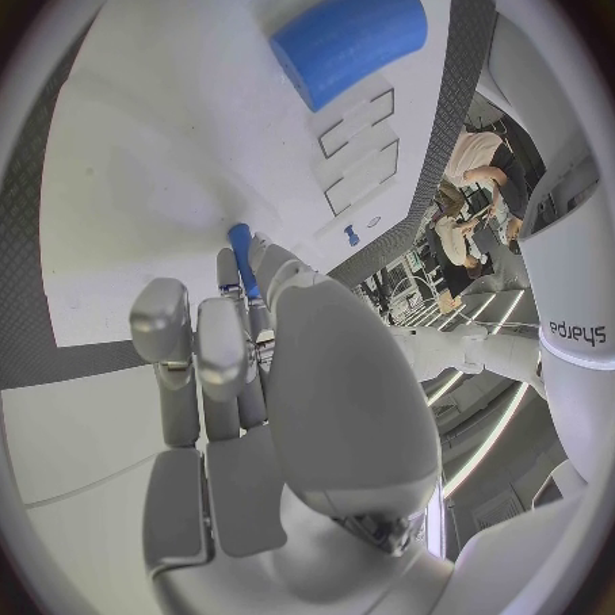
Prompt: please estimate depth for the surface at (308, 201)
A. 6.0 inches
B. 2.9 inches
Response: A.

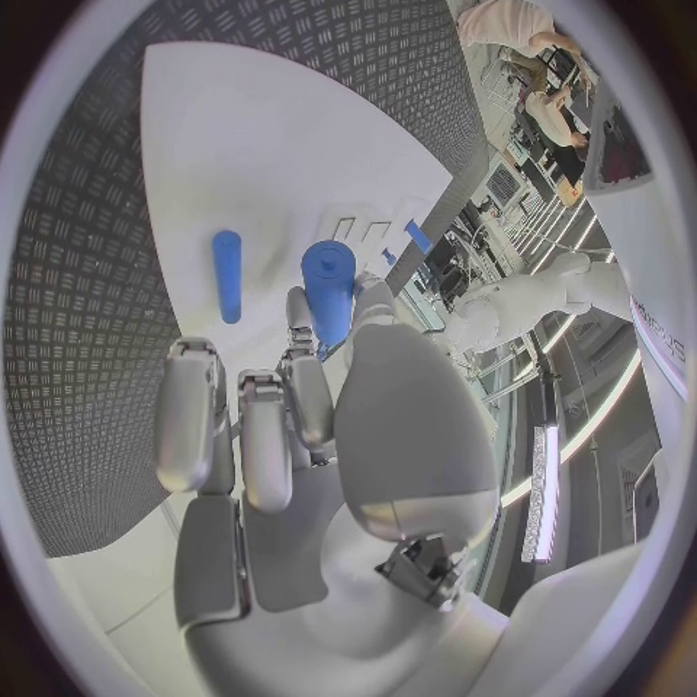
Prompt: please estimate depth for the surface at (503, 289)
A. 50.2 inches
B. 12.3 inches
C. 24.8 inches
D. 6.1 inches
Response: B.

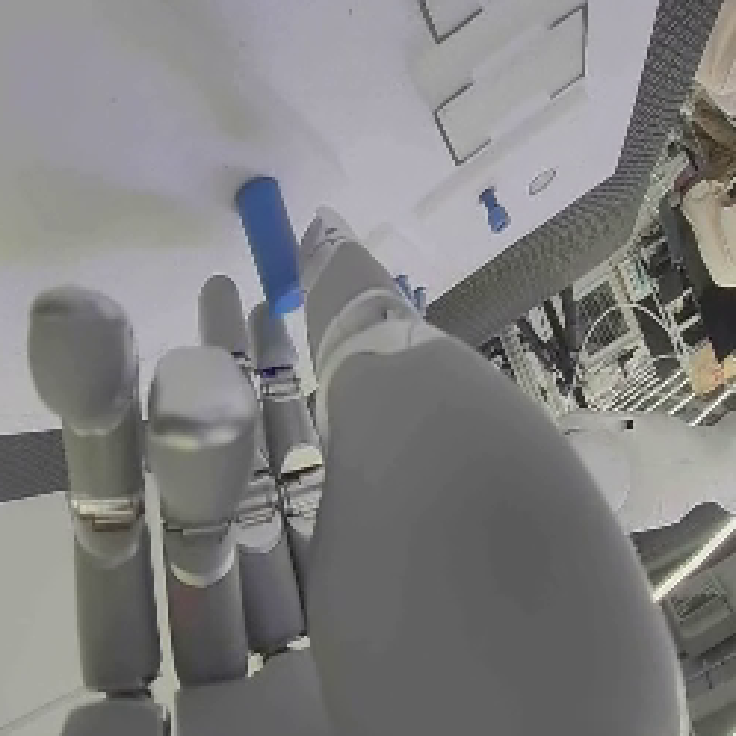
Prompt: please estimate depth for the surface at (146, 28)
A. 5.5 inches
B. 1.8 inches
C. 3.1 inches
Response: C.

